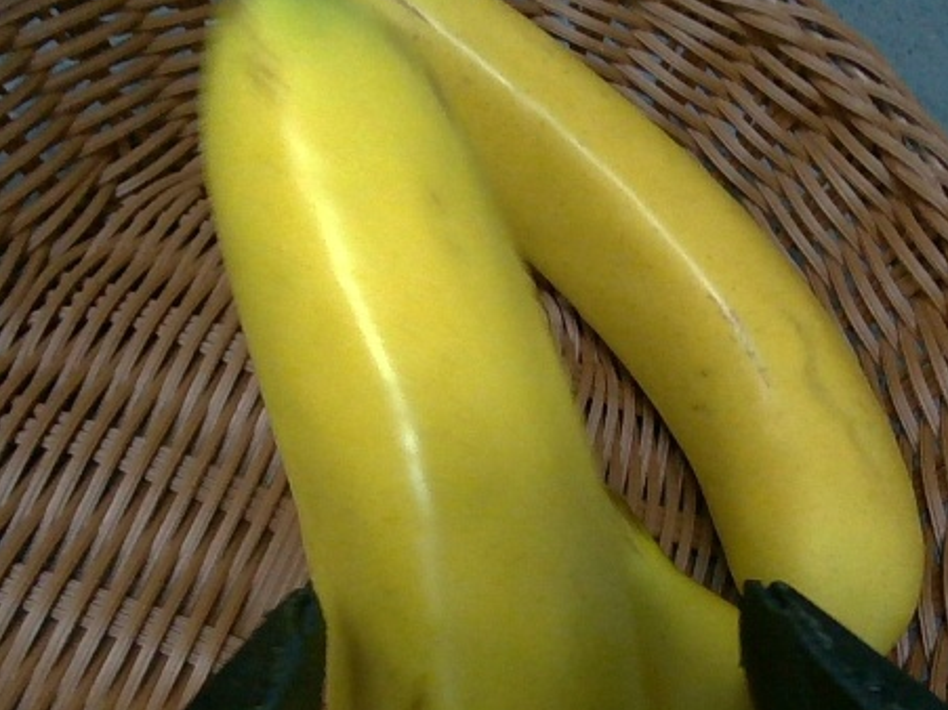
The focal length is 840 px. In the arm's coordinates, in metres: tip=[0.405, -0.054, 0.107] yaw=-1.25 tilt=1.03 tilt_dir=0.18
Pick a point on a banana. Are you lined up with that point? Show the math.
Banana: at (417, 513)
Where the gripper would land, going straight down: (501, 605)
Gap right in the image ≈ -0.011 m
Gap up in the image ≈ 0.010 m
Image right, in the arm's axes = (cos(yaw), sin(yaw)) = (cos(-1.25), sin(-1.25)) = (0.315, -0.949)
Image up, in the arm's axes = (-sin(yaw), cos(yaw)) = (0.949, 0.315)
Move = gap right · image right + gap up · image up = -0.011 · (0.315, -0.949) + 0.010 · (0.949, 0.315) = (0.006, 0.014) m
New position = tip + move = (0.405, -0.054) + (0.006, 0.014) = (0.411, -0.040) m
Distance to move = √(0.006² + 0.014²) = 0.015 m
Lined up (within 0.02 m)? 0.015 < 0.02, so yes
